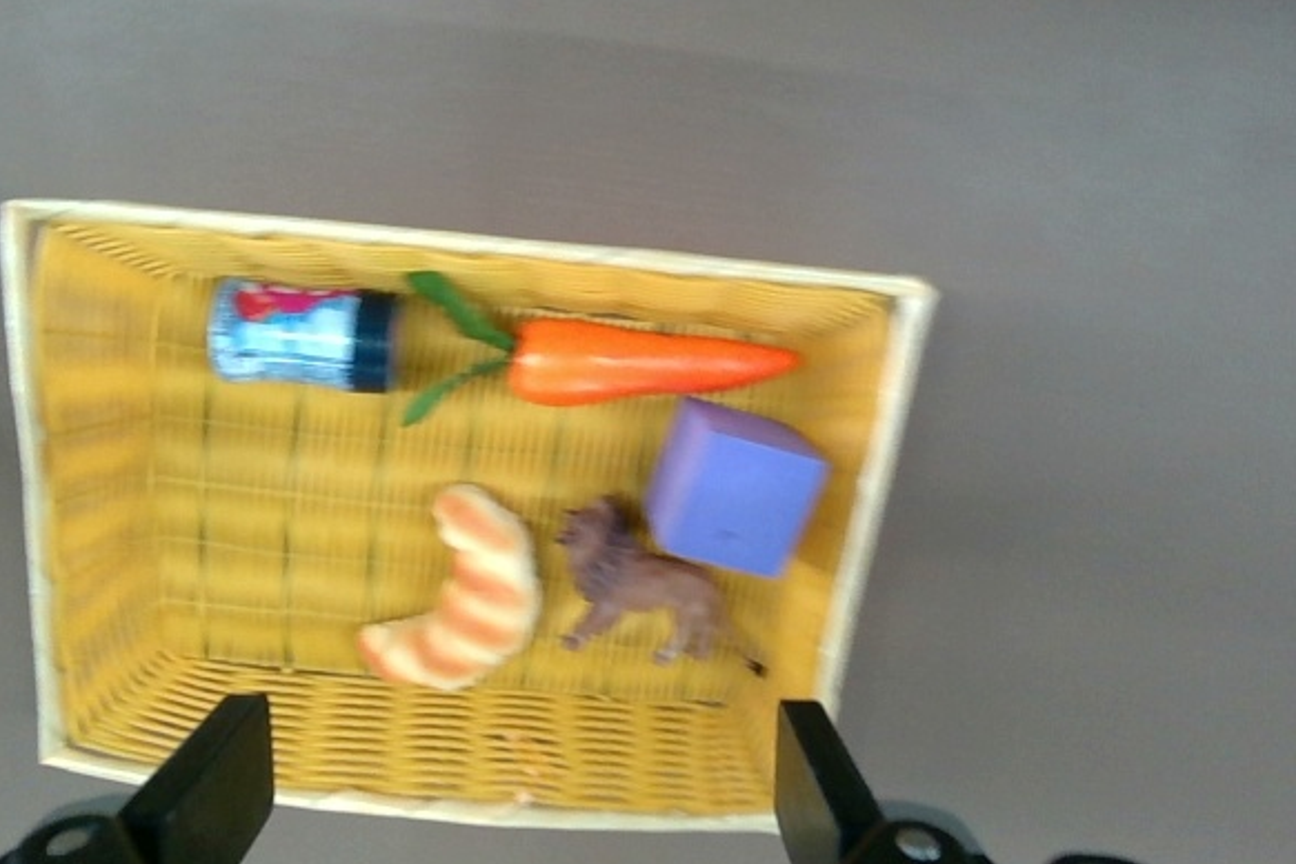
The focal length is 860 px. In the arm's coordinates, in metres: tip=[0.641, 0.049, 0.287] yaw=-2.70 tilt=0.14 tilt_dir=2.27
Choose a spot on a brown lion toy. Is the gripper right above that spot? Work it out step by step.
Brown lion toy: at (621, 578)
Going straight down, the gripper lands at: (542, 398)
Error right in the picture ≈ 0.038 m
Error up in the picture ≈ -0.095 m
Picture right, in the arm's axes = (cos(yaw), sin(yaw)) = (cos(-2.70), sin(-2.70)) = (-0.904, -0.427)
Picture up, in the arm's axes = (-sin(yaw), cos(yaw)) = (0.427, -0.904)
Move = error right × picture right + error up × picture up = 0.038 × (-0.904, -0.427) + (-0.095) × (0.427, -0.904) = (-0.075, 0.070) m
Goal = tip + move = (0.641, 0.049) + (-0.075, 0.070) = (0.566, 0.119) m
Distance to move = √((-0.075)² + 0.070²) = 0.103 m
Lined up (within 0.02 m)? 0.103 ≥ 0.02, so no
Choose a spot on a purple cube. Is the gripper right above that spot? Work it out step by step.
Purple cube: at (734, 489)
Going straight down, the gripper lands at: (542, 398)
Error right in the picture ≈ 0.087 m
Error up in the picture ≈ -0.038 m
Picture right, in the arm's axes = (cos(yaw), sin(yaw)) = (cos(-2.70), sin(-2.70)) = (-0.904, -0.427)
Picture up, in the arm's axes = (-sin(yaw), cos(yaw)) = (0.427, -0.904)
Move = error right × picture right + error up × picture up = 0.087 × (-0.904, -0.427) + (-0.038) × (0.427, -0.904) = (-0.095, -0.003) m
Goal = tip + move = (0.641, 0.049) + (-0.095, -0.003) = (0.546, 0.046) m
Distance to move = √((-0.095)² + (-0.003)²) = 0.095 m
Lined up (within 0.02 m)? 0.095 ≥ 0.02, so no
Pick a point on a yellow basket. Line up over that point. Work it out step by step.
Yellow basket: at (221, 529)
Going straight down, the gripper lands at: (542, 398)
Error right in the picture ≈ -0.171 m
Error up in the picture ≈ -0.077 m
Picture right, in the arm's axes = (cos(yaw), sin(yaw)) = (cos(-2.70), sin(-2.70)) = (-0.904, -0.427)
Picture up, in the arm's axes = (-sin(yaw), cos(yaw)) = (0.427, -0.904)
Move = error right × picture right + error up × picture up = -0.171 × (-0.904, -0.427) + (-0.077) × (0.427, -0.904) = (0.122, 0.143) m
Goal = tip + move = (0.641, 0.049) + (0.122, 0.143) = (0.763, 0.192) m
Distance to move = √(0.122² + 0.143²) = 0.188 m
Lined up before moving (within 0.02 m)? 0.188 ≥ 0.02, so no
